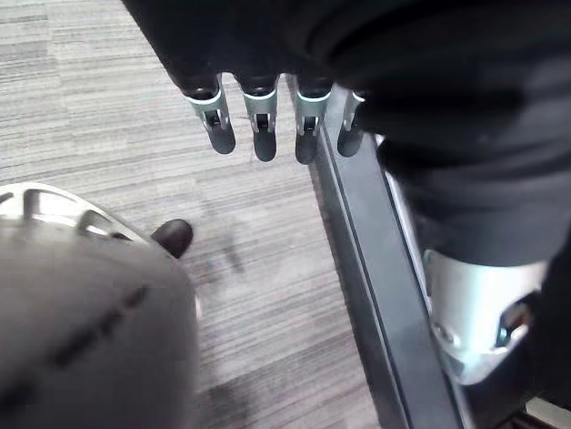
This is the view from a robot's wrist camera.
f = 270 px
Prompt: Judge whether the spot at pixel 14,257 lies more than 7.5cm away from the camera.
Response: yes

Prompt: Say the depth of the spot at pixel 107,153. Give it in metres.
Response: 0.550m or so.

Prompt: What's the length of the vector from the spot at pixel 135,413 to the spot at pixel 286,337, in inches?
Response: The distance is about 20.2in.

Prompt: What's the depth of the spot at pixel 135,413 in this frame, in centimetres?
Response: 10.5cm.

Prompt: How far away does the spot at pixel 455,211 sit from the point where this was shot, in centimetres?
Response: Looks like 6.4cm.

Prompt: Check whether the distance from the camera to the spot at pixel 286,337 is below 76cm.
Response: yes

